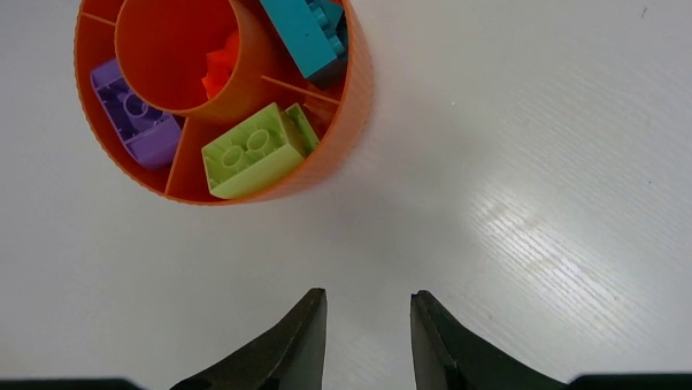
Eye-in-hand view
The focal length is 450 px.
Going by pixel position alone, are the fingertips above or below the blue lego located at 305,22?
below

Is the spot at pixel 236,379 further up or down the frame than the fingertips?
down

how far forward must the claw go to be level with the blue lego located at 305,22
13.8 centimetres

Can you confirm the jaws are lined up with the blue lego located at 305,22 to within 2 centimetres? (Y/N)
N

